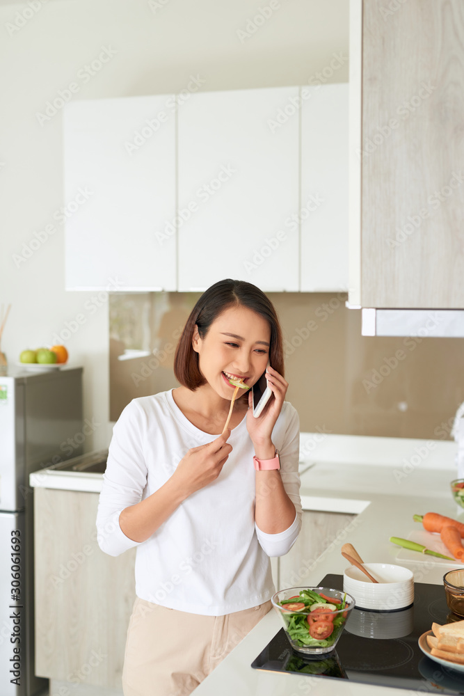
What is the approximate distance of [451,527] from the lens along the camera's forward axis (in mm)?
1792

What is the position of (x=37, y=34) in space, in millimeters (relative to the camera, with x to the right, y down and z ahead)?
(-909, -1468, 3193)

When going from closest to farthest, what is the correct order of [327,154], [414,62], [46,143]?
[414,62], [327,154], [46,143]

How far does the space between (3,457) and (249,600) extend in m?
1.57

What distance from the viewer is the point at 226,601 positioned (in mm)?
1378

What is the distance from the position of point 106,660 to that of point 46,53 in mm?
2671

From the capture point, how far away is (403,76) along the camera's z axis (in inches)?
47.2

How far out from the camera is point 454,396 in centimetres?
274

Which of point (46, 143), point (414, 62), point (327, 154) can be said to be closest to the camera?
point (414, 62)

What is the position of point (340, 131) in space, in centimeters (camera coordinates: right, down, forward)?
(39, -78, 247)

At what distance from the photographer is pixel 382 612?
129 cm

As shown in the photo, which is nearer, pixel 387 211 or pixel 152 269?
pixel 387 211

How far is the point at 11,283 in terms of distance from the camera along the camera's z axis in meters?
3.29

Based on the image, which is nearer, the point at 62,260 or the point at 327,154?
the point at 327,154

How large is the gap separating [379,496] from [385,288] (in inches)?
53.5

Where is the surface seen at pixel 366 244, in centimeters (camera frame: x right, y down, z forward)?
(24, -19, 123)

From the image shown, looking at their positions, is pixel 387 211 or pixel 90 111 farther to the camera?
pixel 90 111

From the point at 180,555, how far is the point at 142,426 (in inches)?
10.8

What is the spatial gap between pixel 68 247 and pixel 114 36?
1.05 metres

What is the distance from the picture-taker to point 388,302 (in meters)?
1.23

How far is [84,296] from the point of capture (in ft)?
10.5

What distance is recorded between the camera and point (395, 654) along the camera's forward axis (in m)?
1.12

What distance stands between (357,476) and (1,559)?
4.78ft
